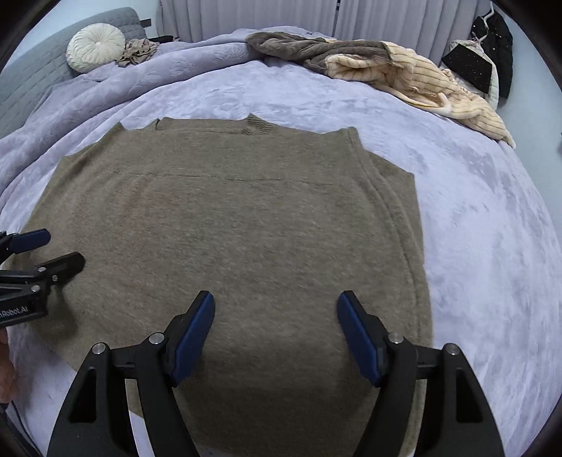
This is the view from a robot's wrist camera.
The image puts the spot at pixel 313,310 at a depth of 0.12 metres.
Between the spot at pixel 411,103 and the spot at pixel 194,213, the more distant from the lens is the spot at pixel 411,103.
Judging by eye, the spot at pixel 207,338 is 0.11 metres from the camera.
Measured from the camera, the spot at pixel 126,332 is 0.10 metres away.
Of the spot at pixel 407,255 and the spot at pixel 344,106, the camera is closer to the spot at pixel 407,255.
